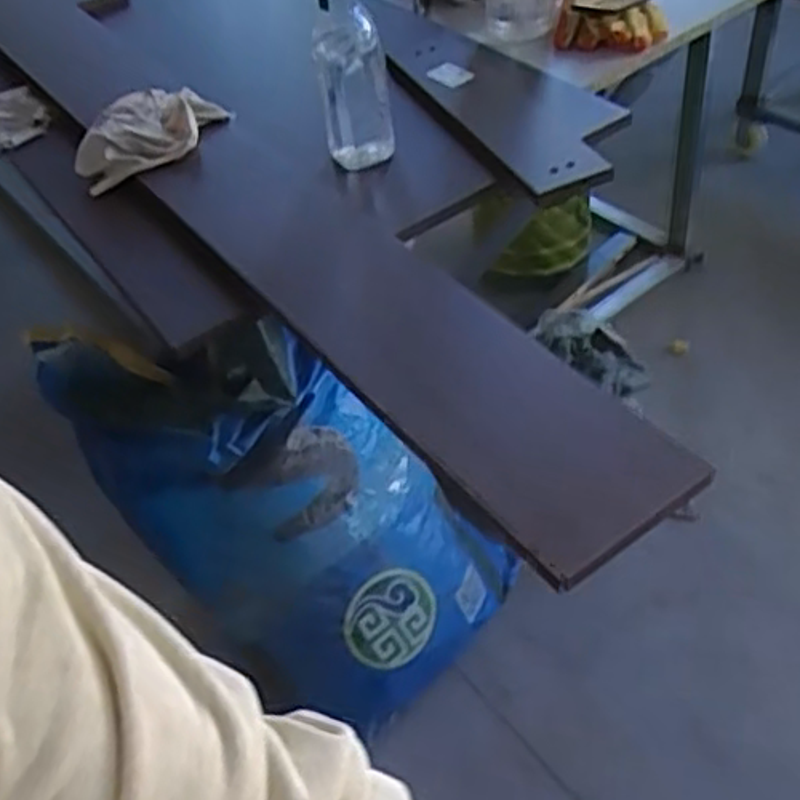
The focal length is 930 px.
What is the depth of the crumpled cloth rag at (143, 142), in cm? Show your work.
Edges: (75, 172), (221, 106)
Real size ≈ 21.1 cm
Size in pixels = √((221 - 75)² + (172 - 106)²) = 160 px
Depth = focal length · real size / size in pixels = 930 · 21.1 / 160 = 122.6 cm
